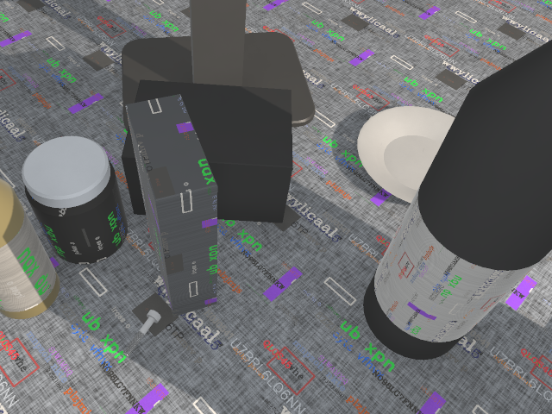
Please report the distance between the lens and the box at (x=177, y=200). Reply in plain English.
The distance from the camera to the box at (x=177, y=200) is 31.3 centimetres.
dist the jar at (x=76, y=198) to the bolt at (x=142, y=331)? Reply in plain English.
The estimated distance from the bolt at (x=142, y=331) to the jar at (x=76, y=198) is 12.3 centimetres.
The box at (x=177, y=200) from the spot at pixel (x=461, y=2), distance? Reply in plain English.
The spot at pixel (x=461, y=2) lies at a distance from the box at (x=177, y=200) of about 64.8 centimetres.
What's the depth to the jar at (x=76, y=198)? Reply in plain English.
The jar at (x=76, y=198) has a depth from the camera of 38.7 centimetres.
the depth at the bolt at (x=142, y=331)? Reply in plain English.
In this image, the depth of the bolt at (x=142, y=331) is roughly 42.2 centimetres.
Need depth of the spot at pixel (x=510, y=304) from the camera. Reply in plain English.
Relative to the camera, the spot at pixel (x=510, y=304) sits at a depth of 48.2 centimetres.
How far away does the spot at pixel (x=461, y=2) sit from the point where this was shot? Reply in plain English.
From the lens, the spot at pixel (x=461, y=2) is about 77.8 centimetres away.
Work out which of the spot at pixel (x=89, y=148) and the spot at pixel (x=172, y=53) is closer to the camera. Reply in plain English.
Of the spot at pixel (x=89, y=148) and the spot at pixel (x=172, y=53), the lower depth value goes to the spot at pixel (x=89, y=148).
